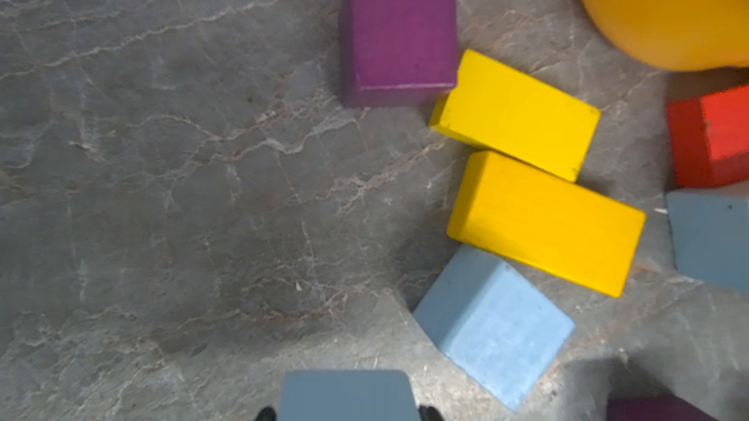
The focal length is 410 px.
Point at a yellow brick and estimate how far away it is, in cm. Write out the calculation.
Position in the image: (502, 111)
Endpoints: (502, 152), (534, 79)
Span in pixels = √((534 − 502)² + (152 − 79)²) = 80 px
Real span ≈ 2.4 cm
Depth = focal length × real span / span in pixels = 410 × 2.4 / 80 = 12.3 cm
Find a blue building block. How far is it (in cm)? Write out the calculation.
Position in the image: (498, 328)
Endpoints: (457, 365), (527, 281)
Span in pixels = √((527 − 457)² + (365 − 281)²) = 109 px
Real span ≈ 2.9 cm
Depth = focal length × real span / span in pixels = 410 × 2.9 / 109 = 10.9 cm
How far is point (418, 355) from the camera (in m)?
0.14
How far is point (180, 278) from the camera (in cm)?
13.2
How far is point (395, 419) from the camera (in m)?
0.08
